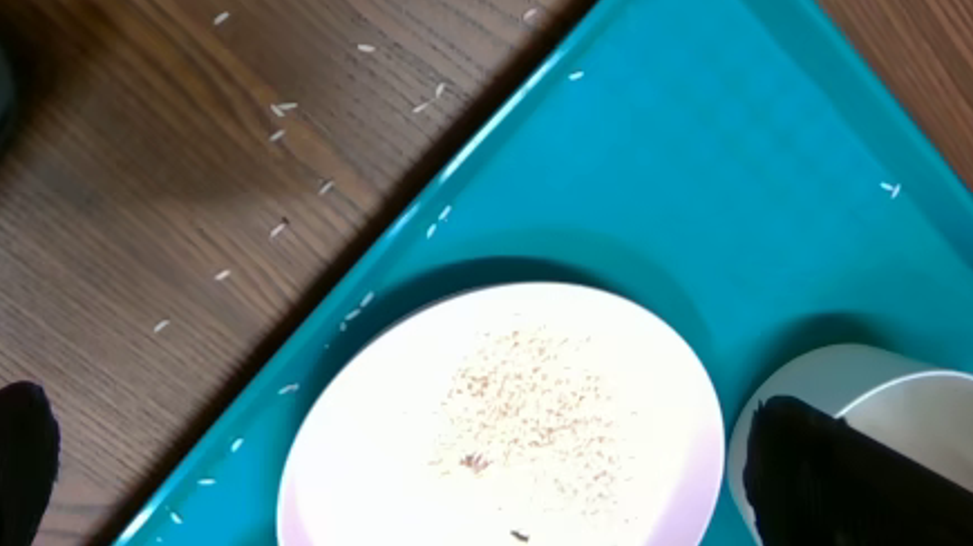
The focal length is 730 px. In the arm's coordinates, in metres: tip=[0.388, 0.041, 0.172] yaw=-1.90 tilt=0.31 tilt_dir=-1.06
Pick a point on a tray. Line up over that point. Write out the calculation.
Tray: at (703, 173)
Where the gripper would land: (298, 153)
Gap right in the picture ~ 0.163 m
Gap up in the picture ~ -0.013 m
Picture right, in the arm's axes = (cos(yaw), sin(yaw)) = (cos(-1.90), sin(-1.90)) = (-0.323, -0.946)
Picture up, in the arm's axes = (-sin(yaw), cos(yaw)) = (0.946, -0.323)
Move = gap right * picture right + gap up * picture up = 0.163 * (-0.323, -0.946) + (-0.013) * (0.946, -0.323) = (-0.065, -0.150) m
Target = tip + move = (0.388, 0.041) + (-0.065, -0.150) = (0.323, -0.109) m
Distance to move = sqrt((-0.065)**2 + (-0.150)**2) = 0.163 m
Already lined up (within 0.02 m)? 0.163 >= 0.02, so no
